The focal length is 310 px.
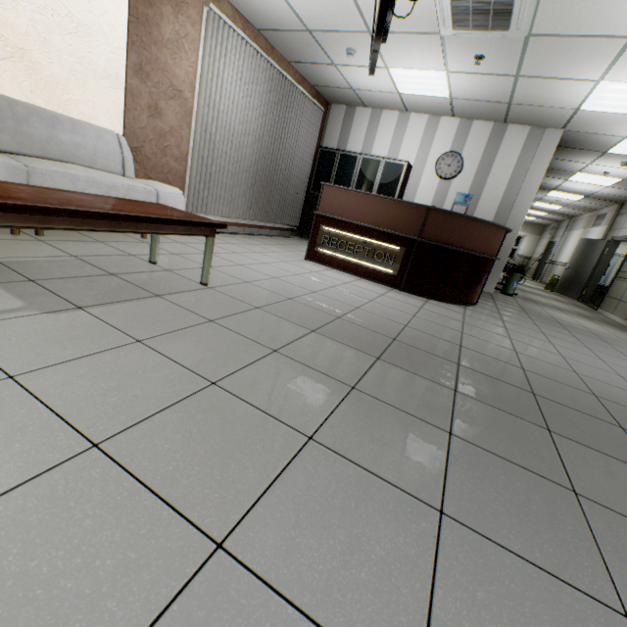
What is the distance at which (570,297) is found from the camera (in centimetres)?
1076

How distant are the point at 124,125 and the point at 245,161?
2.25 m

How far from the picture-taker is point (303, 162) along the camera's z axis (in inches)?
292

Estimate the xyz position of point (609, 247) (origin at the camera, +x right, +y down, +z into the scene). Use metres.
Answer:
(9.27, -2.07, 9.80)

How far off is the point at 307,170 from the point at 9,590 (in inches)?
323

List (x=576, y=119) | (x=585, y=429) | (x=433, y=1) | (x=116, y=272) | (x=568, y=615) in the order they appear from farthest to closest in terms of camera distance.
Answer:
(x=576, y=119) > (x=433, y=1) > (x=116, y=272) > (x=585, y=429) > (x=568, y=615)

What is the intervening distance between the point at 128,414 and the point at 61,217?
1.10 meters

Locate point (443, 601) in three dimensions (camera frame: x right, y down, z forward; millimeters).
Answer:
(323, 717, 781)

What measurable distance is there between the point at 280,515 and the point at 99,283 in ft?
6.65

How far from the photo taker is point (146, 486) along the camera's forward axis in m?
0.88

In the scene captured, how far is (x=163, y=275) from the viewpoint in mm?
2641

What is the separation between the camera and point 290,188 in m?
7.36

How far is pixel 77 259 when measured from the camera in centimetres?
252

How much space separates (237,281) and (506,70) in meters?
4.96

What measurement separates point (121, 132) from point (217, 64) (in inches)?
72.1

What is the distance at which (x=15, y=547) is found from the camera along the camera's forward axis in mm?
677

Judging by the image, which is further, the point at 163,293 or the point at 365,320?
the point at 365,320

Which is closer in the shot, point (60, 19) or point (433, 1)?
point (60, 19)

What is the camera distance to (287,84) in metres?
6.03

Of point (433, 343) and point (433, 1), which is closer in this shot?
point (433, 343)

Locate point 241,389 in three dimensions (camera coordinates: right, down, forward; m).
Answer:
(-0.32, 0.34, 1.41)

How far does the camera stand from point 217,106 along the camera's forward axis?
15.9ft

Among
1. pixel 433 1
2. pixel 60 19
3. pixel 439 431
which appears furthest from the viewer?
pixel 433 1
